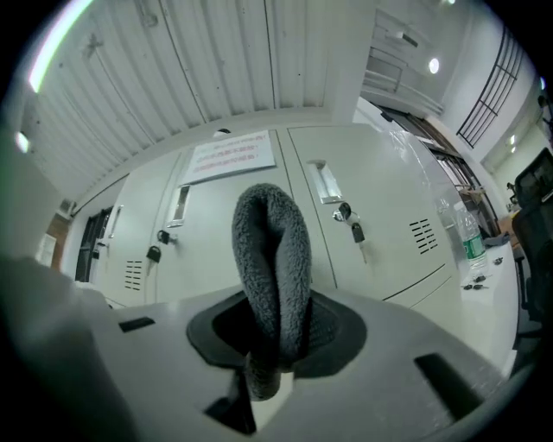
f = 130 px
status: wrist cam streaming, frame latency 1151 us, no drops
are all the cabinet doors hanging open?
No, they look closed.
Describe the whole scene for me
A fisheye view from a gripper holding a folded dark grey cloth in front of pale metal cabinets with keys in their locks. A sheet with red writing is stuck on the cabinets, and a plastic bottle with a green label stands to the right. There's a white corrugated surface above, with lights and a dark chair at the edges.
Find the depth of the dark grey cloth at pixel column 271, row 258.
0.076 m.
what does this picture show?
A wide-angle wrist or gripper camera view of a grey cloth held up in front of light-coloured lockable cabinets.
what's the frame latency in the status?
1151 us
